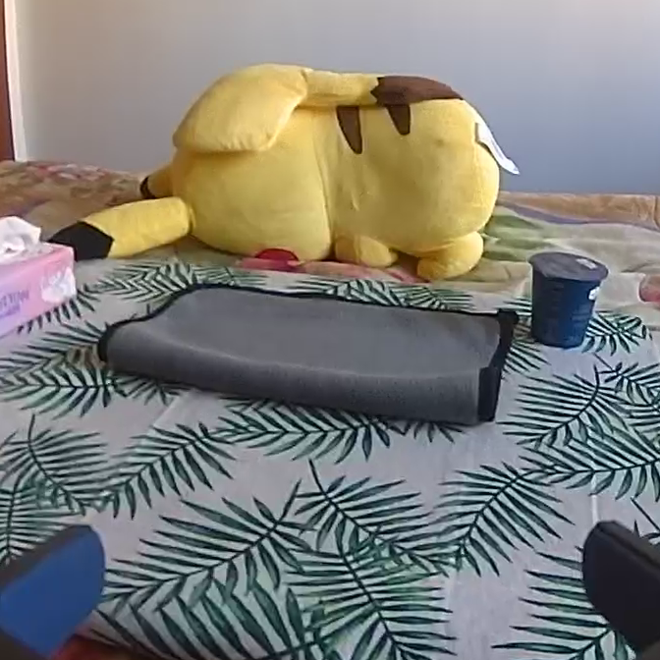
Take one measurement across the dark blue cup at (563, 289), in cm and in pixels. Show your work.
Physical size ≈ 8.0 cm
Endpoints: (549, 345), (572, 254)
Apparent size = sqrt((572 - 549)^2 + (345 - 254)^2) = 94 px
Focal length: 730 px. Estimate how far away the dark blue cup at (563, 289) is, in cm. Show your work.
Distance from the camera = focal length * physical size / apparent size = 730 * 8.0 / 94 = 62.1 cm
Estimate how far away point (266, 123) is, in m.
0.77
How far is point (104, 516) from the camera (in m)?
0.38
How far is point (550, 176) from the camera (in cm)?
171.6
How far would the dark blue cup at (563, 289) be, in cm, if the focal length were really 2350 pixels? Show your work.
Distance from the camera = focal length * physical size / apparent size = 2350 * 8.0 / 94 = 200.0 cm
